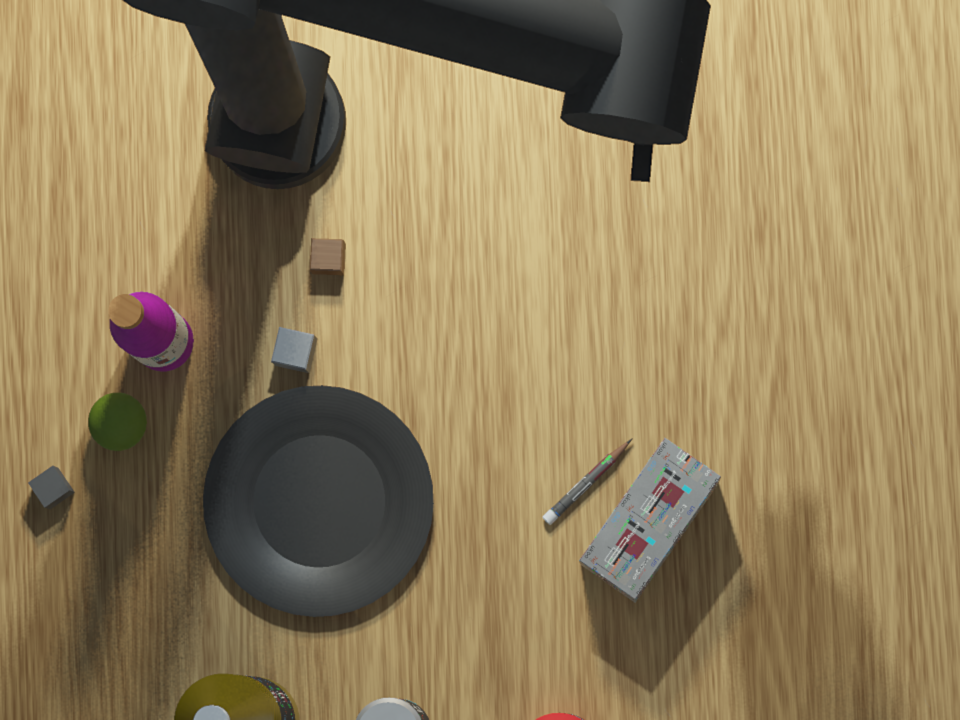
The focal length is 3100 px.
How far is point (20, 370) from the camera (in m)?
3.045
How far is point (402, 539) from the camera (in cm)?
299.5
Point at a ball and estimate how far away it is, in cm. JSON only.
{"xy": [117, 421], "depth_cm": 297.7}
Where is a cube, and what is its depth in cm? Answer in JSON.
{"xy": [294, 350], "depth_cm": 299.8}
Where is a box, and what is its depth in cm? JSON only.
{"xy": [650, 520], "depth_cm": 291.7}
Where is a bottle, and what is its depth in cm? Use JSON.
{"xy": [150, 330], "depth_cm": 286.9}
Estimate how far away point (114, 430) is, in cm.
297.8
